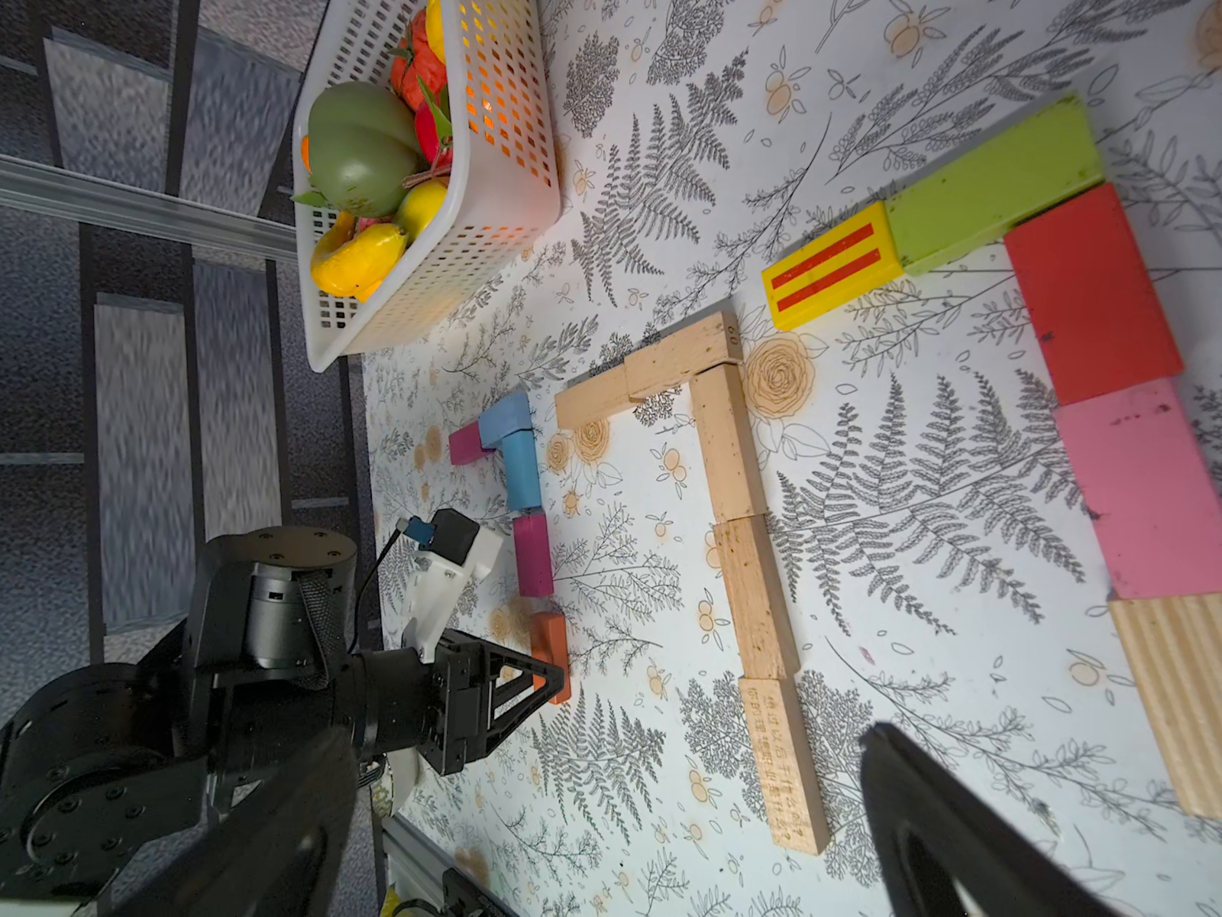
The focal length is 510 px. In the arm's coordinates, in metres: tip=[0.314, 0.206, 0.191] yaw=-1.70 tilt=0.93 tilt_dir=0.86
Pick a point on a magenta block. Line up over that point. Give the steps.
Magenta block: pixel (1153, 501)
Going straight down, the gripper lands at: (928, 592)
Error right in the picture: about 0.064 m
Error up in the picture: about 0.041 m
Picture right, in the arm's axes = (cos(yaw), sin(yaw)) = (cos(-1.70), sin(-1.70)) = (-0.129, -0.992)
Picture up, in the arm's axes = (-sin(yaw), cos(yaw)) = (0.992, -0.129)
Move = error right * picture right + error up * picture up = 0.064 * (-0.129, -0.992) + 0.041 * (0.992, -0.129) = (0.032, -0.069) m
Goal = tip + move = (0.314, 0.206) + (0.032, -0.069) = (0.346, 0.137) m
Distance to move = sqrt(0.032^2 + (-0.069)^2) = 0.076 m
Lined up before the move (within 0.02 m)? 0.076 >= 0.02, so no
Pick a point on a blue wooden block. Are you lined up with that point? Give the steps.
Blue wooden block: pixel (506, 415)
Going straight down, the gripper lands at: (928, 592)
Error right in the picture: about -0.303 m
Error up in the picture: about 0.085 m
Picture right, in the arm's axes = (cos(yaw), sin(yaw)) = (cos(-1.70), sin(-1.70)) = (-0.129, -0.992)
Picture up, in the arm's axes = (-sin(yaw), cos(yaw)) = (0.992, -0.129)
Move = error right * picture right + error up * picture up = -0.303 * (-0.129, -0.992) + 0.085 * (0.992, -0.129) = (0.123, 0.290) m
Goal = tip + move = (0.314, 0.206) + (0.123, 0.290) = (0.437, 0.496) m
Distance to move = sqrt(0.123^2 + 0.290^2) = 0.315 m
Lined up (within 0.02 m)? 0.315 >= 0.02, so no
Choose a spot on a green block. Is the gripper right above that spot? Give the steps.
Green block: pixel (1036, 163)
Going straight down, the gripper lands at: (928, 592)
Error right in the picture: about 0.036 m
Error up in the picture: about 0.148 m
Picture right, in the arm's axes = (cos(yaw), sin(yaw)) = (cos(-1.70), sin(-1.70)) = (-0.129, -0.992)
Picture up, in the arm's axes = (-sin(yaw), cos(yaw)) = (0.992, -0.129)
Move = error right * picture right + error up * picture up = 0.036 * (-0.129, -0.992) + 0.148 * (0.992, -0.129) = (0.142, -0.055) m
Goal = tip + move = (0.314, 0.206) + (0.142, -0.055) = (0.456, 0.151) m
Distance to move = sqrt(0.142^2 + (-0.055)^2) = 0.152 m
Lined up (within 0.02 m)? 0.152 >= 0.02, so no
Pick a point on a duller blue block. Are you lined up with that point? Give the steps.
Duller blue block: pixel (522, 472)
Going straight down, the gripper lands at: (928, 592)
Error right in the picture: about -0.286 m
Error up in the picture: about 0.041 m
Picture right, in the arm's axes = (cos(yaw), sin(yaw)) = (cos(-1.70), sin(-1.70)) = (-0.129, -0.992)
Picture up, in the arm's axes = (-sin(yaw), cos(yaw)) = (0.992, -0.129)
Move = error right * picture right + error up * picture up = -0.286 * (-0.129, -0.992) + 0.041 * (0.992, -0.129) = (0.078, 0.278) m
Goal = tip + move = (0.314, 0.206) + (0.078, 0.278) = (0.392, 0.484) m
Distance to move = sqrt(0.078^2 + 0.278^2) = 0.289 m
Lined up (within 0.02 m)? 0.289 >= 0.02, so no
